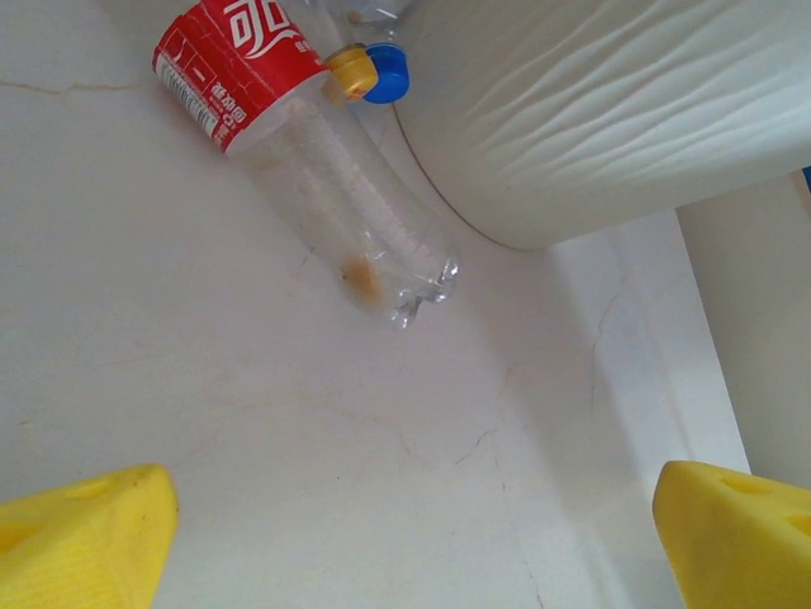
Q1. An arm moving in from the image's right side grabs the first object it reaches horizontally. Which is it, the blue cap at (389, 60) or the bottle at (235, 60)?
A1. the blue cap

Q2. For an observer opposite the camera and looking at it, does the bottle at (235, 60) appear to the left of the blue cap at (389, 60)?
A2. no

